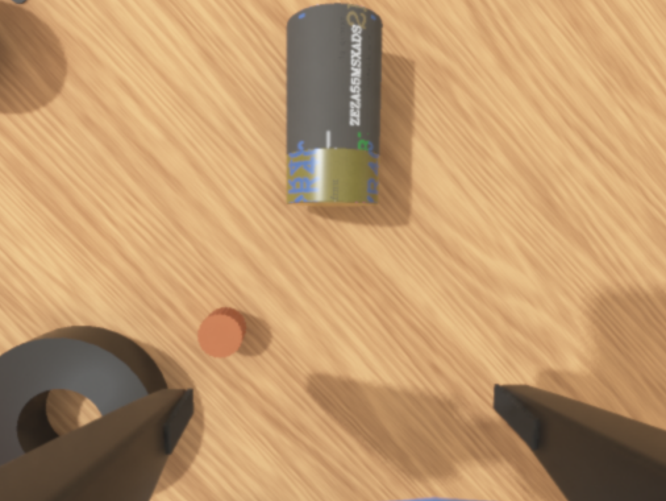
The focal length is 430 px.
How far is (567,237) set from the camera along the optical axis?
0.601 feet

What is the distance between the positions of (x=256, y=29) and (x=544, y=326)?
165 mm

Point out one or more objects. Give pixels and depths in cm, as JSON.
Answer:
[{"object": "cap", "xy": [221, 332], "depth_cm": 15.8}, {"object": "battery", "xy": [333, 106], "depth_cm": 13.8}]

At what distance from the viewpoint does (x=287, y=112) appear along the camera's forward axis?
0.490 ft

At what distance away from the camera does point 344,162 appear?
14.0 cm

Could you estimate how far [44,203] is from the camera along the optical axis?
16.3cm

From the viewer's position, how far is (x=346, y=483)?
0.594ft

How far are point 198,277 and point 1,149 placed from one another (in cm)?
8.9

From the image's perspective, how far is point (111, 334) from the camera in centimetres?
16.4

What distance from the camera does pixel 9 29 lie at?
0.518ft

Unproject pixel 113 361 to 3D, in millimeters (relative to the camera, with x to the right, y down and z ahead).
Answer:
(-80, 40, 150)

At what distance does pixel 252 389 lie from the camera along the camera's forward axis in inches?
6.88

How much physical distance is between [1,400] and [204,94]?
0.135m

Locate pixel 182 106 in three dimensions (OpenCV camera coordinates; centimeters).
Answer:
(-5.8, -5.5, 16.6)
